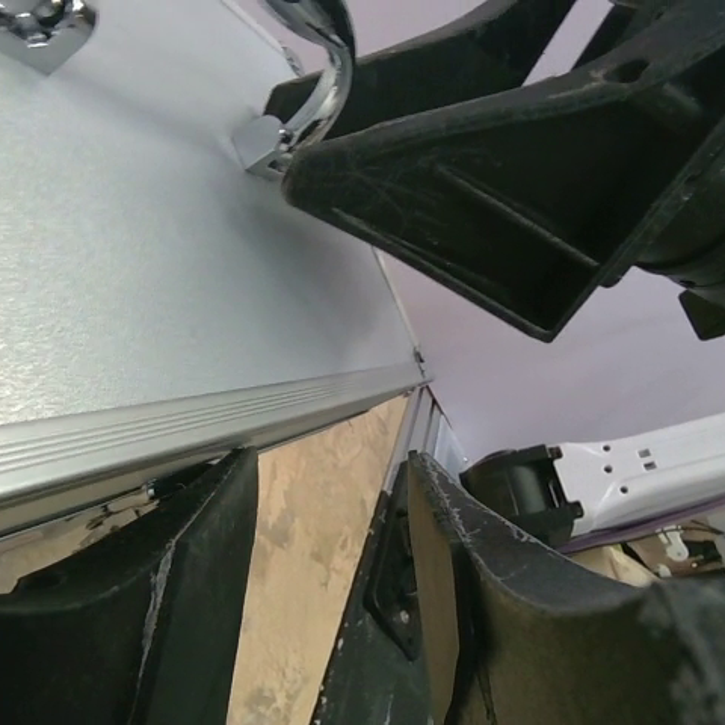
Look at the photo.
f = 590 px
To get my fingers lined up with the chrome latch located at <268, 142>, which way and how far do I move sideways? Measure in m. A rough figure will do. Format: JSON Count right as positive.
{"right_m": -0.02}
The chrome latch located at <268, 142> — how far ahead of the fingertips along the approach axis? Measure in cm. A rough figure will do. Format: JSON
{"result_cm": 9}
